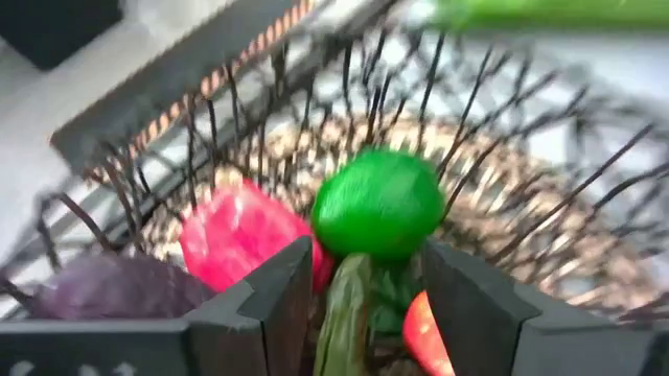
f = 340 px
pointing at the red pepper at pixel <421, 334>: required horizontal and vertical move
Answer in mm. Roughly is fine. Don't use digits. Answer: Right by thirty millimetres; down by sixty-four millimetres
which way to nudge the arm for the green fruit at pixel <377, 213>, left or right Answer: Right
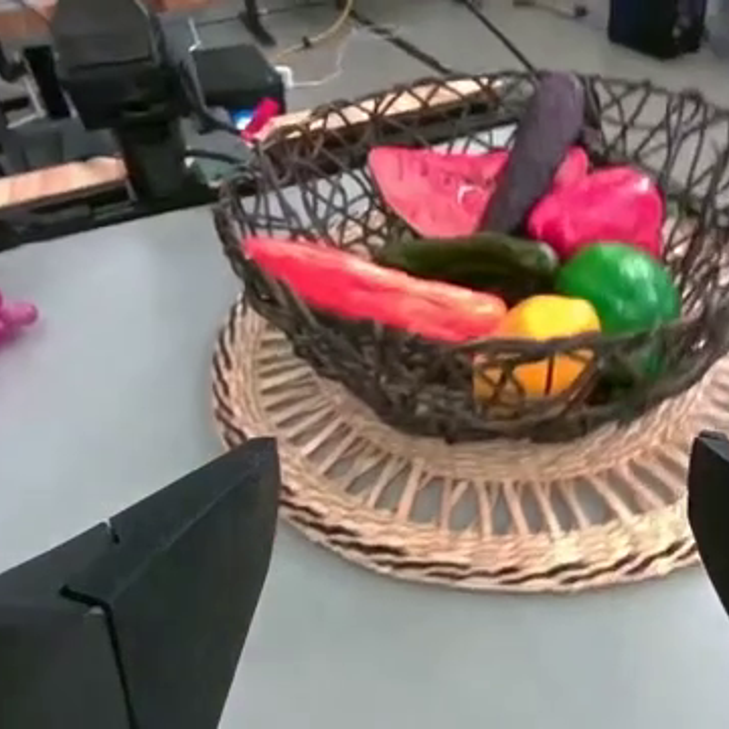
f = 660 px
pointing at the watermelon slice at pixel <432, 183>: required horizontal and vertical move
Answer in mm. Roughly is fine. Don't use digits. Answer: Left by thirteen millimetres; up by eleven millimetres
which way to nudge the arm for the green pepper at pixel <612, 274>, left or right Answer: Right
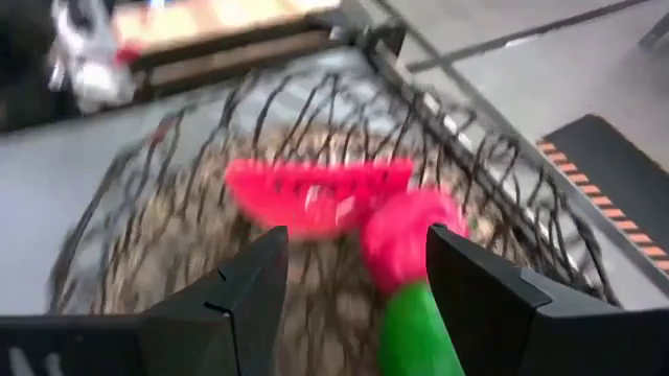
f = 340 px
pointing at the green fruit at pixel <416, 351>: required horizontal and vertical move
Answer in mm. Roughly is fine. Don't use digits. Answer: Right by thirty-eight millimetres; down by one hundred three millimetres
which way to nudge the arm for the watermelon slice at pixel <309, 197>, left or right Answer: Left
